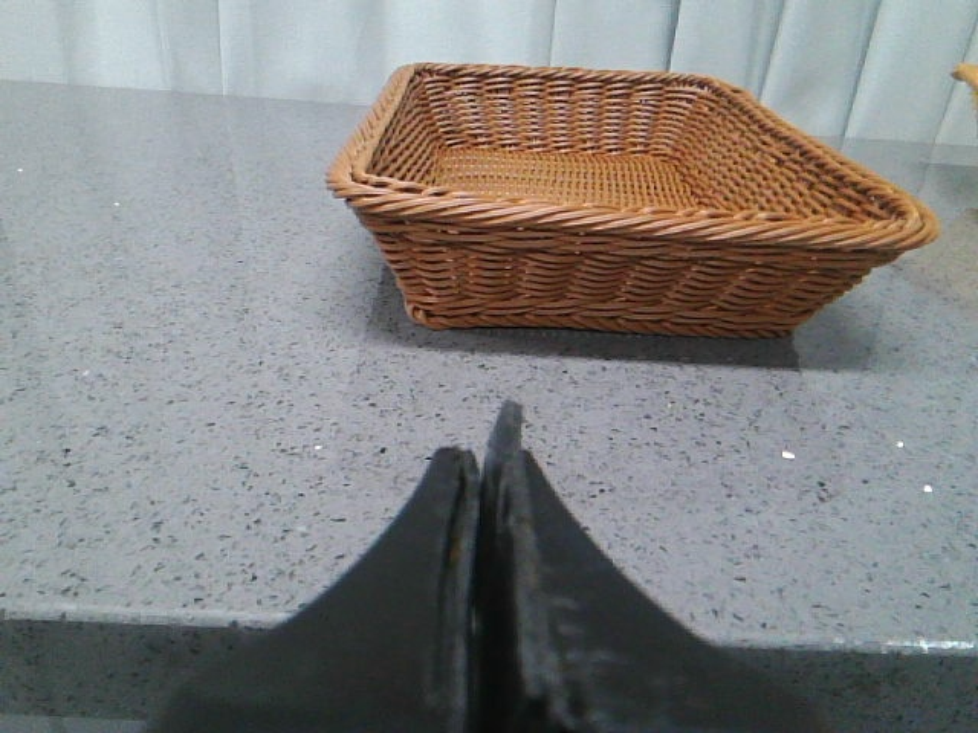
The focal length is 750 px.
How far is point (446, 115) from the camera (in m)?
0.558
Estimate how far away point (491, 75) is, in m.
0.557
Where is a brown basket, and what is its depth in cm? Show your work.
Location: (741, 235)
Edge pixels: (334, 193), (929, 209)
Span in pixels = sqrt((929 - 334)**2 + (209 - 193)**2) = 595 px
Real span ~ 23.2 cm
Distance = focal length * real span / span in pixels = 750 * 23.2 / 595 = 29.2 cm
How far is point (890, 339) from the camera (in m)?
0.343
